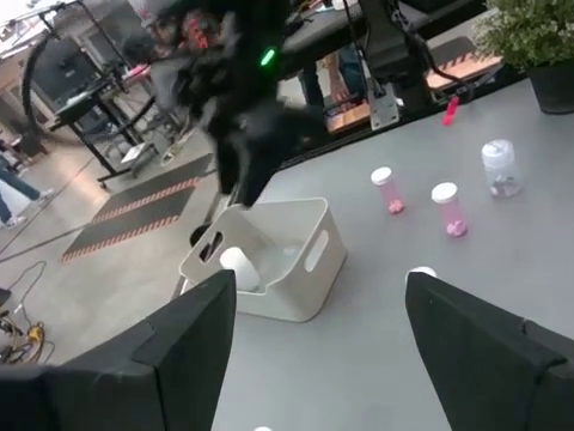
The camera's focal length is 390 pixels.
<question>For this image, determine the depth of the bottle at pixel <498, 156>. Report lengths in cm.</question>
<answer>42.4 centimeters.</answer>
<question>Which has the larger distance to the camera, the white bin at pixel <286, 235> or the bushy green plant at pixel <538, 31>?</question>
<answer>The white bin.</answer>
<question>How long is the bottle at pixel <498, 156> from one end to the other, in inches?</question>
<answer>2.7 inches.</answer>
